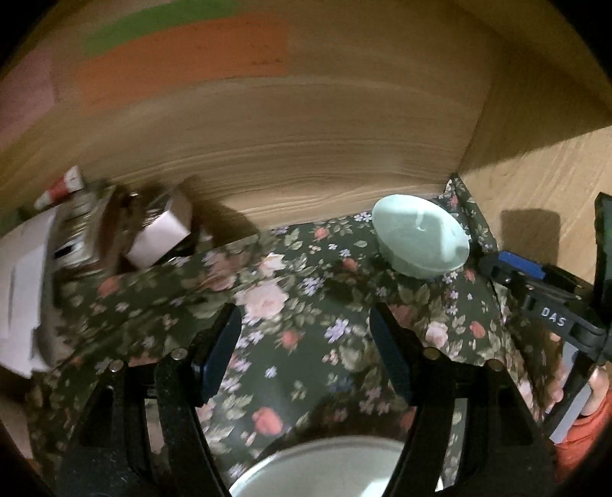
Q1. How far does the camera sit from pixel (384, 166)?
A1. 0.305 metres

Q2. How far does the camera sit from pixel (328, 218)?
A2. 0.344 metres

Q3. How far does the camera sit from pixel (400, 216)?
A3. 0.325 metres

